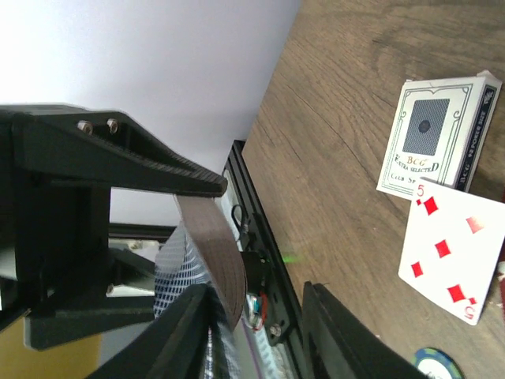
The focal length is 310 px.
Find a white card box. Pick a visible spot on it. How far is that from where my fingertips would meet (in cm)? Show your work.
Where the fingertips would meet: pixel (256, 300), depth: about 9.5 cm
White card box: pixel (443, 118), depth: about 21.3 cm
Forward = object depth - fingertip depth = 21.3 - 9.5 = 11.8 cm
Right of the fingertips: about 13.3 cm
Down from the fingertips: about -8.4 cm
Distance = sqrt(forward^2 + right^2 + down^2) = sqrt(11.8^2 + 13.3^2 + (-8.4)^2) = 19.7 cm
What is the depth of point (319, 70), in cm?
39.4
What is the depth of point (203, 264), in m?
0.098
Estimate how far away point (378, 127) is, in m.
0.294
